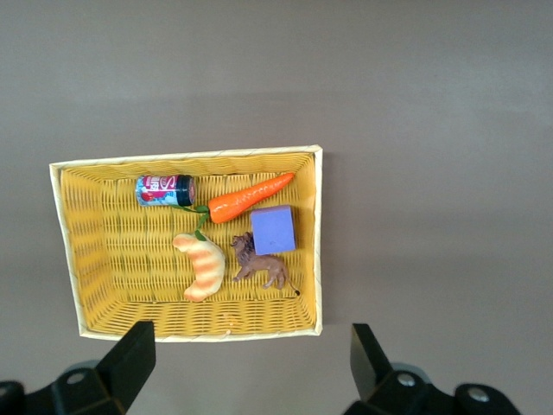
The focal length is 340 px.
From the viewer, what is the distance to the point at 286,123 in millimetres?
525

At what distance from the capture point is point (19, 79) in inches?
20.43

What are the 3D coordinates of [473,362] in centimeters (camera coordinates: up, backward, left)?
(-27.7, -59.6, -35.2)

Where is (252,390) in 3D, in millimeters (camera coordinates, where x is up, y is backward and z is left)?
(-335, -613, 48)

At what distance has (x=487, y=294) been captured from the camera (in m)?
0.572

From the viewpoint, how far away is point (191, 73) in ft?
1.685

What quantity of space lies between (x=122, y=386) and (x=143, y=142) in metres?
0.477

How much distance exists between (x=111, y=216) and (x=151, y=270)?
0.364 ft

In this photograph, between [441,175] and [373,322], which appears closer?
[441,175]

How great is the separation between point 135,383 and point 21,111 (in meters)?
0.579

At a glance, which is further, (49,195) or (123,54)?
(49,195)

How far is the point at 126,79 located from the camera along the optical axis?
0.517m

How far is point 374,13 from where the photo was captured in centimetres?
49.5

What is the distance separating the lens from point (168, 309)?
1.869 ft

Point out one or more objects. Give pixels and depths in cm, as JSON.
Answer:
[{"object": "table", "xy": [251, 358], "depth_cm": 60.1}]

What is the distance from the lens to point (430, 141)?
52.8cm

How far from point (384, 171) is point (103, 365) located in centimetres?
49.5
